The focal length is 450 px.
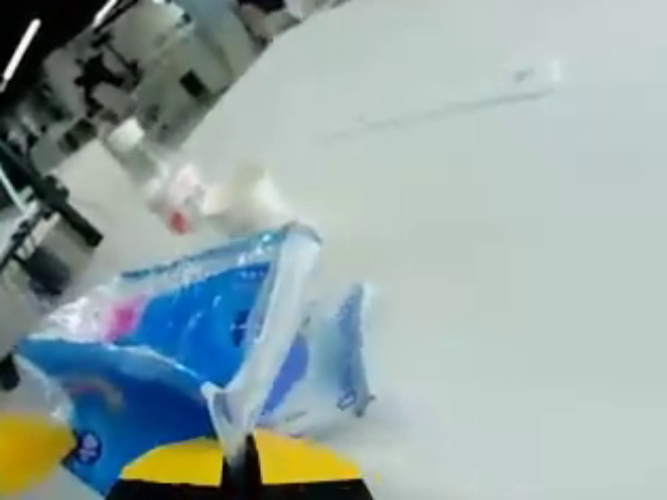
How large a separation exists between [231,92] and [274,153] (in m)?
0.475

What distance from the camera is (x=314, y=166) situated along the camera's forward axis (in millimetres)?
503

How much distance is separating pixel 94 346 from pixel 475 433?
187 mm

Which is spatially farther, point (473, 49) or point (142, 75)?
point (142, 75)

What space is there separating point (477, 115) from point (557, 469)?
31.7cm

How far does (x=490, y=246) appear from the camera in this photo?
29.2 cm

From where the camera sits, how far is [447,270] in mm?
300

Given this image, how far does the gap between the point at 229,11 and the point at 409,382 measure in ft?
12.321

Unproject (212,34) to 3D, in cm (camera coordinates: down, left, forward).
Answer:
(-181.3, 94.4, 335.9)

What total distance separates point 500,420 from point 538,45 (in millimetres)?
388

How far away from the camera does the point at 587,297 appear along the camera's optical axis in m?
0.227

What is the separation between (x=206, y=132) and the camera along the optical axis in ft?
2.792

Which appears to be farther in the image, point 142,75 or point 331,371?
point 142,75

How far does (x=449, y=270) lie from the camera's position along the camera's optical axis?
299 millimetres

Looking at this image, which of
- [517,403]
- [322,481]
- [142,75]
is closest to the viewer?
[322,481]

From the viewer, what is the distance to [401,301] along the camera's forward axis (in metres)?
0.304

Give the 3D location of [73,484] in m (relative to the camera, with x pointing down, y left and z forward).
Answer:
(0.227, 0.230, 0.327)

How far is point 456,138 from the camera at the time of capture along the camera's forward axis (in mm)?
394

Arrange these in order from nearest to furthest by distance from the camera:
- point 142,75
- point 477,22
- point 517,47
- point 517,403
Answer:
point 517,403
point 517,47
point 477,22
point 142,75

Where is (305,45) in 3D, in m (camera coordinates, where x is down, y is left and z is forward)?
(-0.440, 0.044, 0.900)

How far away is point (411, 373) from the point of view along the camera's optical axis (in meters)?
0.260

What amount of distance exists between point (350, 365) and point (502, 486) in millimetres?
116

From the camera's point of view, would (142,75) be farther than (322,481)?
Yes
